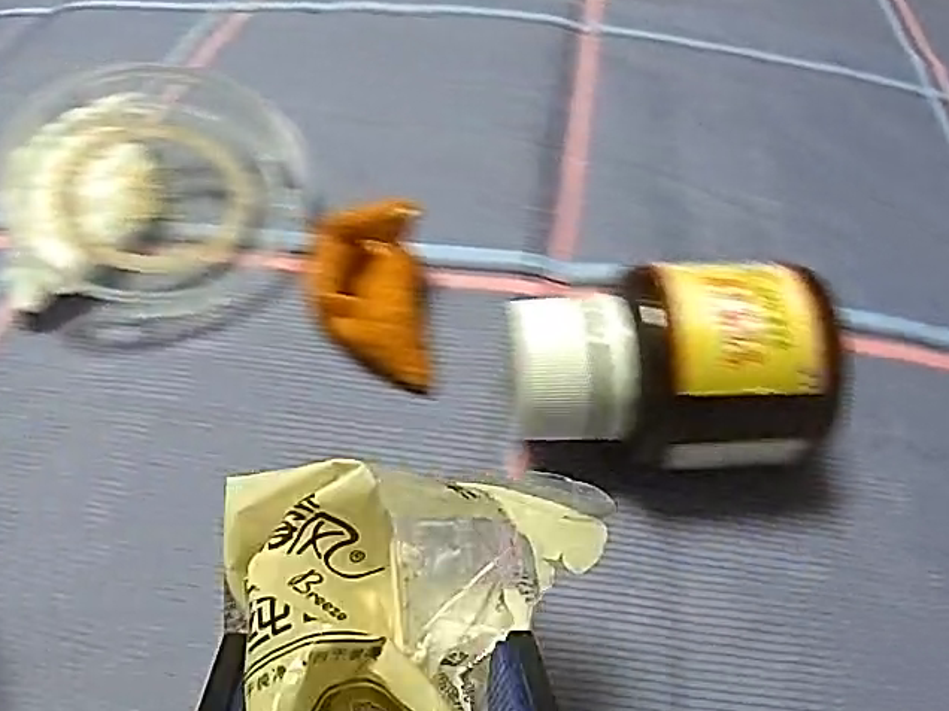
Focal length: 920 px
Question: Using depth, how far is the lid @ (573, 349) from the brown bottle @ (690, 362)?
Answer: 0.023 m

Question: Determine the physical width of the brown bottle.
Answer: 0.041 m

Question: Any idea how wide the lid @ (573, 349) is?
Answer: 0.025 m

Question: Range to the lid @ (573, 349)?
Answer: 0.179 m

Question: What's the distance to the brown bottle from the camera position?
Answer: 0.170 m

